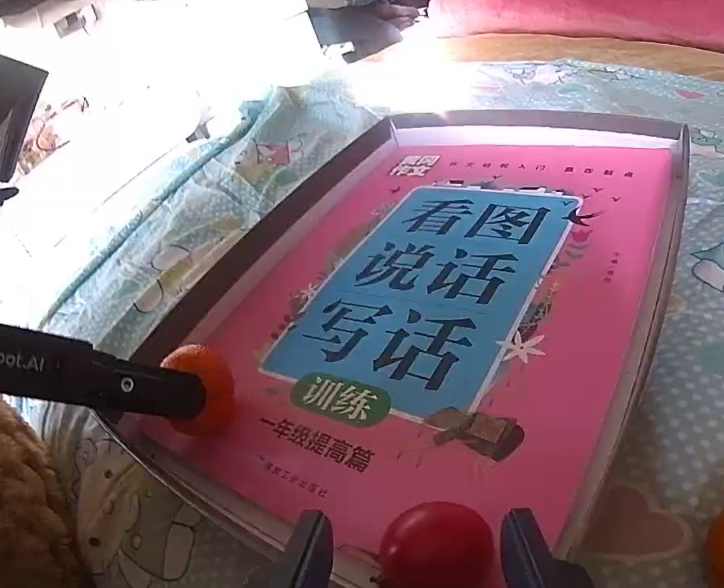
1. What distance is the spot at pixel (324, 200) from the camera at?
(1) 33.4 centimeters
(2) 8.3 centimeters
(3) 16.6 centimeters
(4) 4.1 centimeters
1
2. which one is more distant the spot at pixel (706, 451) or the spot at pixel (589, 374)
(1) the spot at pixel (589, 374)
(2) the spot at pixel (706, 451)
1
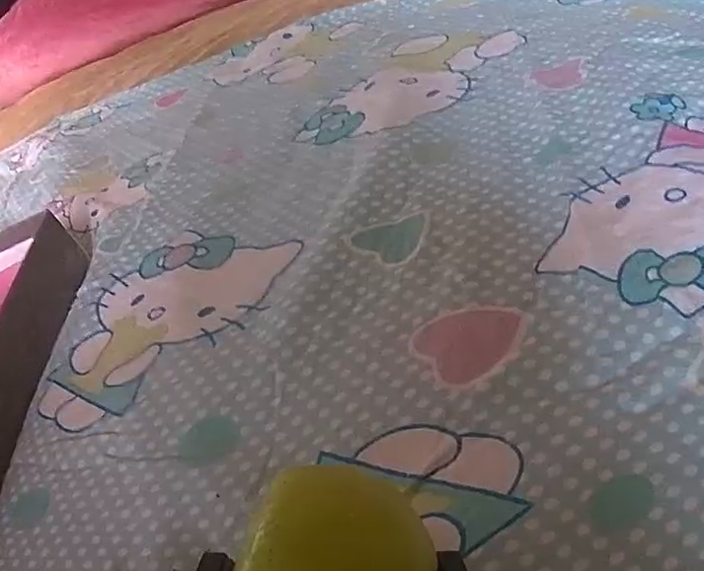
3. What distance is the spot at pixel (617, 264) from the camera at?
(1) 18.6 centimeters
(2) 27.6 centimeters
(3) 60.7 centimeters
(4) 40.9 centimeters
1
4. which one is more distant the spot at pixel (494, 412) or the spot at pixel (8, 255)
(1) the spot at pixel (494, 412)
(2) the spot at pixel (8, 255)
2
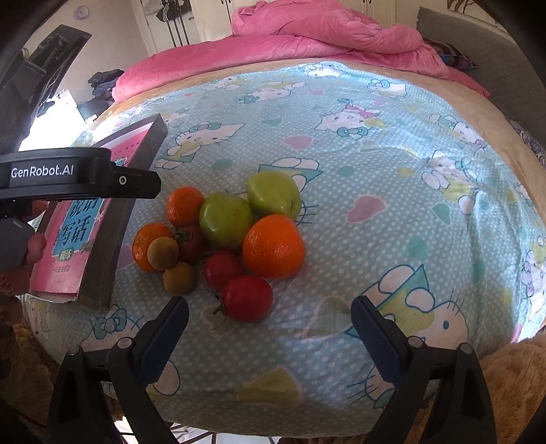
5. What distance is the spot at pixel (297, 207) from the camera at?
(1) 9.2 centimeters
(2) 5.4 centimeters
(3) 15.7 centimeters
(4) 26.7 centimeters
3
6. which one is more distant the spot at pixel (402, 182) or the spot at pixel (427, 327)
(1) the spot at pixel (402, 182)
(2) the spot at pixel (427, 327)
1
